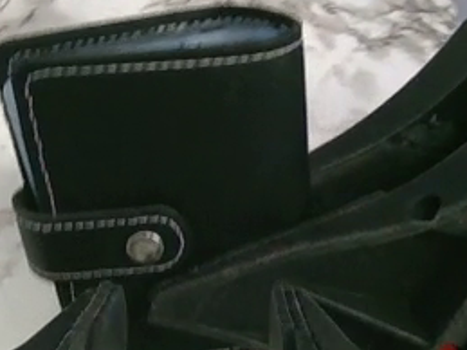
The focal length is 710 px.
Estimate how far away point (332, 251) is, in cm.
19.1
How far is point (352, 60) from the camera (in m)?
0.492
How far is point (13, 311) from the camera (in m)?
0.326
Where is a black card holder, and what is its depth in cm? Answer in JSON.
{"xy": [161, 127], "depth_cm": 16.7}
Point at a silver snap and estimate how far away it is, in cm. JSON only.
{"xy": [145, 244], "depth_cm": 18.6}
